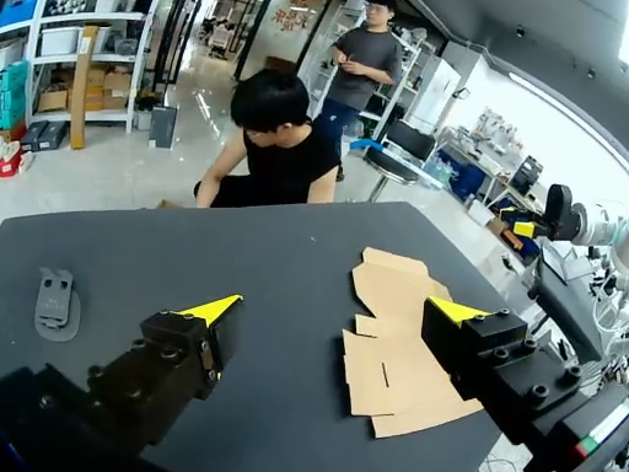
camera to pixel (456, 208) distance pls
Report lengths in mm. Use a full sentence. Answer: The z-distance from the camera to pixel (456, 208) is 3545 mm.
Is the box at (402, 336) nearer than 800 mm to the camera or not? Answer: yes
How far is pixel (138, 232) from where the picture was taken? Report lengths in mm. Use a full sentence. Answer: Pixel (138, 232) has a depth from the camera of 365 mm.
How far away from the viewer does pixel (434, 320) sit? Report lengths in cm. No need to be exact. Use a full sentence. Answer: Pixel (434, 320) sits 10 cm from the camera.
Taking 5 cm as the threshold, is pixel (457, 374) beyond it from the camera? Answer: yes
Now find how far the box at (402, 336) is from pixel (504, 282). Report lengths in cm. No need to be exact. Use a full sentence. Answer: The real-world distance between pixel (504, 282) and the box at (402, 336) is approximately 202 cm.
